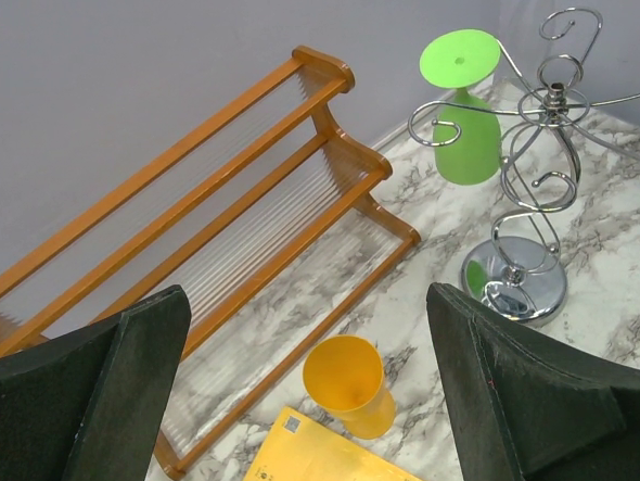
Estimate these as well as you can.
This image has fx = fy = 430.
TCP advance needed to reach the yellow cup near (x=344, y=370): 0.123 metres
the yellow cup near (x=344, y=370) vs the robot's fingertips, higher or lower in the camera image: lower
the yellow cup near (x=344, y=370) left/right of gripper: right
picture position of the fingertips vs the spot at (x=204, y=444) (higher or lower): higher
